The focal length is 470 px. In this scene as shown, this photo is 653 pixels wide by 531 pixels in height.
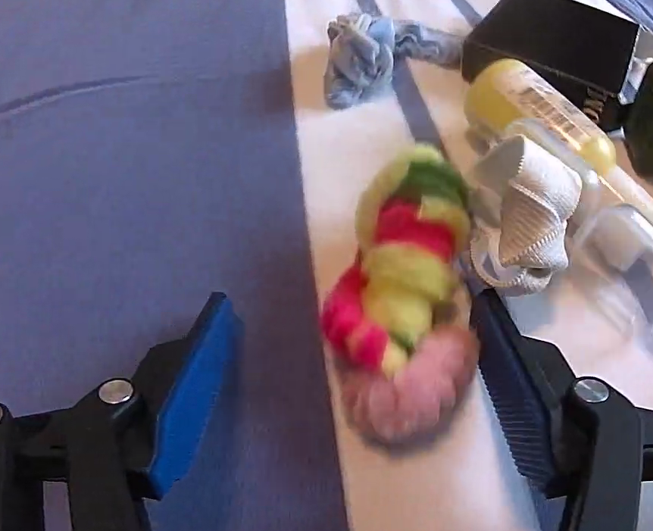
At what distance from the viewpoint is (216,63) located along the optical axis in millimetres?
204

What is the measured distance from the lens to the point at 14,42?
9.95 inches

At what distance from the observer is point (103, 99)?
19.6 cm

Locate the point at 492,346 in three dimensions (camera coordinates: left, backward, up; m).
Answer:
(-0.037, -0.100, -0.019)

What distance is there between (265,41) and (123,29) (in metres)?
0.101

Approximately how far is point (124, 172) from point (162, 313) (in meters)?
0.067

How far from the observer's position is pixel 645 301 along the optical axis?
0.112m

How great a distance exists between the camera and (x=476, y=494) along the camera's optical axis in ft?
0.319

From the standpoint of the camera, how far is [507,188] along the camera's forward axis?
0.343ft

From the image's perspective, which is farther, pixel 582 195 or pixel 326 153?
pixel 326 153

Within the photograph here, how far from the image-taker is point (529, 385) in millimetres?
81

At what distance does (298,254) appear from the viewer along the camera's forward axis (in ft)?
0.461

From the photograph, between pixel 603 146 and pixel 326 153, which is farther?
pixel 326 153

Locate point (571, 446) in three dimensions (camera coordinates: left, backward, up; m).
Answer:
(-0.041, -0.068, -0.033)

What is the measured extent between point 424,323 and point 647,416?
5.4 cm

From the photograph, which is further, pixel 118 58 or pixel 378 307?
pixel 118 58

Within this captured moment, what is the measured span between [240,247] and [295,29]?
5.41 inches

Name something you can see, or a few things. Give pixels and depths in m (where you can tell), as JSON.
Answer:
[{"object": "blue rag", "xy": [363, 58], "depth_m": 0.167}, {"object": "clear container", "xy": [628, 248]}]
